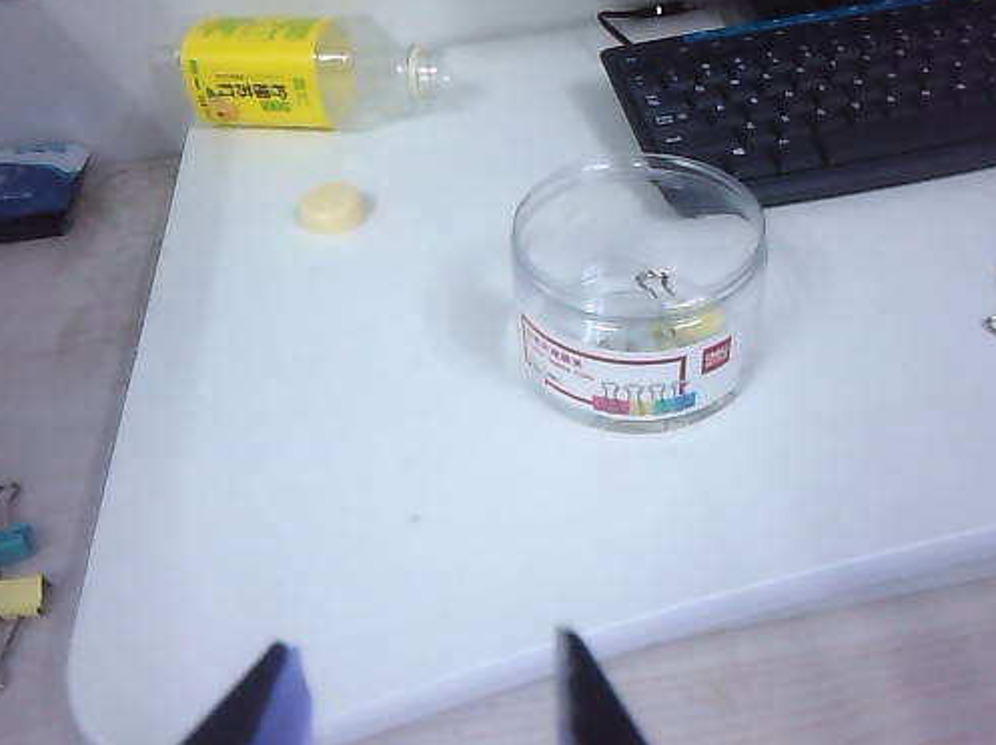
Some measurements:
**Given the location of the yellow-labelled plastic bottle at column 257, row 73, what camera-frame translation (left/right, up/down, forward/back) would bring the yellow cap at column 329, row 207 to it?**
Left: 5.4 centimeters, up: 8.5 centimeters, forward: 5.7 centimeters

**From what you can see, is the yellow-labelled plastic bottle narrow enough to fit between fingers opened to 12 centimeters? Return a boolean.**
True

